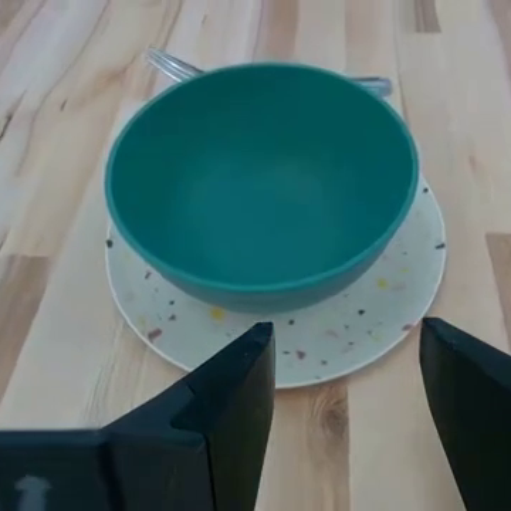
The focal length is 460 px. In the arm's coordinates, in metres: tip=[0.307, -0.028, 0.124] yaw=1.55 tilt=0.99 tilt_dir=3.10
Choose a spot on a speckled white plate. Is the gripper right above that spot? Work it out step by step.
Speckled white plate: at (337, 334)
Spot straight below the gripper: (319, 468)
Error right in the image ≈ 0.011 m
Error up in the image ≈ 0.066 m
Image right, in the arm's axes = (cos(yaw), sin(yaw)) = (cos(1.55), sin(1.55)) = (0.021, 1.000)
Image up, in the arm's axes = (-sin(yaw), cos(yaw)) = (-1.000, 0.021)
Move = error right × image right + error up × image up = 0.011 × (0.021, 1.000) + 0.066 × (-1.000, 0.021) = (-0.066, 0.012) m
Goal = tip + move = (0.307, -0.028) + (-0.066, 0.012) = (0.241, -0.016) m
Distance to move = √((-0.066)² + 0.012²) = 0.067 m
Lined up (within 0.02 m)? 0.067 ≥ 0.02, so no
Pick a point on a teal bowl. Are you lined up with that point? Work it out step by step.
Teal bowl: at (261, 172)
Spot straight below the gripper: (319, 468)
Error right in the image ≈ -0.034 m
Error up in the image ≈ 0.168 m
Image right, in the arm's axes = (cos(yaw), sin(yaw)) = (cos(1.55), sin(1.55)) = (0.021, 1.000)
Image up, in the arm's axes = (-sin(yaw), cos(yaw)) = (-1.000, 0.021)
Move = error right × image right + error up × image up = -0.034 × (0.021, 1.000) + 0.168 × (-1.000, 0.021) = (-0.169, -0.030) m
Goal = tip + move = (0.307, -0.028) + (-0.169, -0.030) = (0.138, -0.058) m
Distance to move = √((-0.169)² + (-0.030)²) = 0.172 m
Lined up (within 0.02 m)? 0.172 ≥ 0.02, so no
